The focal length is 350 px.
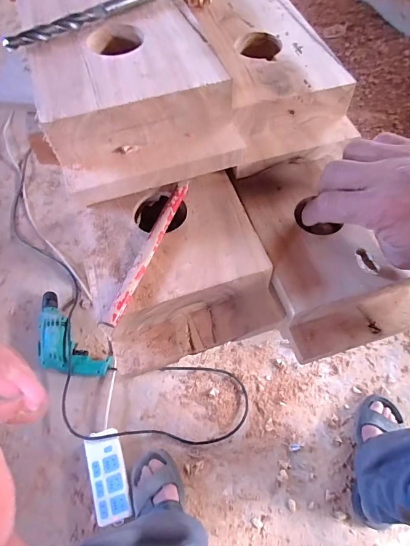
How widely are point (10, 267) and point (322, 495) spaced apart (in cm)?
107.0

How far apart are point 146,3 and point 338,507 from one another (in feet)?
3.056

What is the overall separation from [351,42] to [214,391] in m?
1.714

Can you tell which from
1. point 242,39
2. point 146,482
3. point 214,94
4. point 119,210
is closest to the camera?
point 214,94

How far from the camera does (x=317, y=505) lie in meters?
0.740

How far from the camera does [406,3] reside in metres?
1.525

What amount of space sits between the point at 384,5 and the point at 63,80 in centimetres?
191.7

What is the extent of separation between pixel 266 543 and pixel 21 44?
91.2cm

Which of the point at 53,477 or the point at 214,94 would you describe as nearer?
the point at 214,94

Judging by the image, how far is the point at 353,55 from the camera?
1644 millimetres

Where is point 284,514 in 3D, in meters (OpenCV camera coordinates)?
(0.179, 0.543, 0.735)

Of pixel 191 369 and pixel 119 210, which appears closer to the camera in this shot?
pixel 119 210

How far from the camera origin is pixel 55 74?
266mm

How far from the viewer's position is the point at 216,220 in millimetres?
287

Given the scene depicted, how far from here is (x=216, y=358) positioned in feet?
3.007

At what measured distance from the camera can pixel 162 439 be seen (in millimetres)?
821

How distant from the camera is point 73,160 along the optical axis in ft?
0.864

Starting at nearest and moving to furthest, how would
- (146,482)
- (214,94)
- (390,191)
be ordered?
(390,191), (214,94), (146,482)

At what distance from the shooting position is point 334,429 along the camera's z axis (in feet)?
2.666

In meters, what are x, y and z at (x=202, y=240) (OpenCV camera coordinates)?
(-0.001, -0.024, 0.278)

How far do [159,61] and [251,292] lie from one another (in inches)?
7.28

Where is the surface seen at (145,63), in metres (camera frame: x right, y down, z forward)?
(-0.043, -0.153, 0.268)

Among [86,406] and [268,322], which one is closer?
[268,322]
